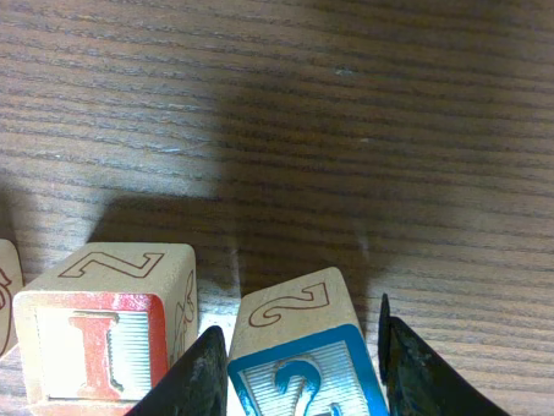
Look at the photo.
Does nudging the cube at x=105, y=311 on its left side, as the camera sees it, move it farther or closer, relative to the block at x=301, y=370?
Answer: closer
If a sideways scanning beam hits the block at x=301, y=370 after the cube at x=105, y=311, is it travelling toward the left or right?
Answer: right
